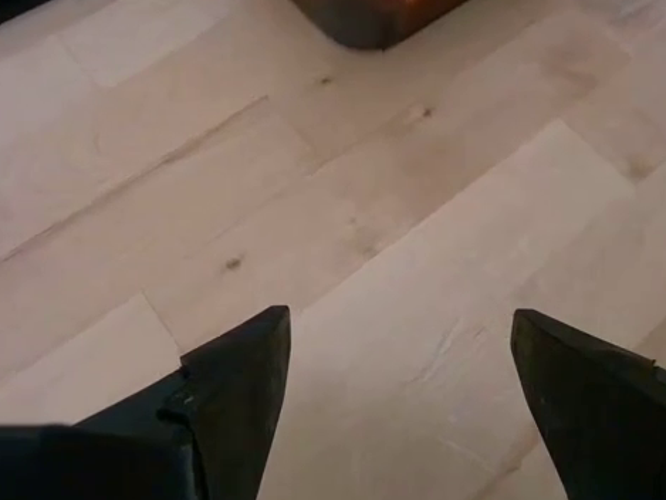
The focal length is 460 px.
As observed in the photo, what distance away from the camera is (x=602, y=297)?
18.5 centimetres

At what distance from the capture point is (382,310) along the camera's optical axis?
0.186 metres

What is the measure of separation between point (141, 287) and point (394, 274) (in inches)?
4.11

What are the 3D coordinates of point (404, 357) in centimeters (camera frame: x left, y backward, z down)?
(-2.8, -18.0, 4.2)

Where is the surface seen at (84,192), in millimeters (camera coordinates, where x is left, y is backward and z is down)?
(110, -209, -25)

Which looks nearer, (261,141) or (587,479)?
(587,479)

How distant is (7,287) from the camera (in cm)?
19.5

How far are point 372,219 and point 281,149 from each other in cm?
5.4

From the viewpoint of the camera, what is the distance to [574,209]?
0.199m

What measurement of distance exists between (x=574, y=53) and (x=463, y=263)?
133 mm

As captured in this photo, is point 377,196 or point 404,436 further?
point 377,196

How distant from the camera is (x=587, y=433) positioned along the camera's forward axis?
74 mm

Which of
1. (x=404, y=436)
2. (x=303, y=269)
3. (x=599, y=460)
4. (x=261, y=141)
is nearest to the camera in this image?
(x=599, y=460)

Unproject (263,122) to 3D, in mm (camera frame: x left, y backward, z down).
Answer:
(32, -220, -60)

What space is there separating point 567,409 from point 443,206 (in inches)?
5.16

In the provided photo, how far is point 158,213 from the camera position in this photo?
20.5 cm

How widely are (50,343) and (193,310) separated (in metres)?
0.057

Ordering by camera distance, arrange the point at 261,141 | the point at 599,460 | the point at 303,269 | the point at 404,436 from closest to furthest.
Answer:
the point at 599,460 → the point at 404,436 → the point at 303,269 → the point at 261,141

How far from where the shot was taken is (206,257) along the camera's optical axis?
0.197 meters

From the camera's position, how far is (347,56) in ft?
0.762

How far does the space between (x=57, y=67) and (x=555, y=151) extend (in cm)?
24.4

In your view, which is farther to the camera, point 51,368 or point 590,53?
point 590,53

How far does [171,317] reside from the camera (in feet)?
0.619
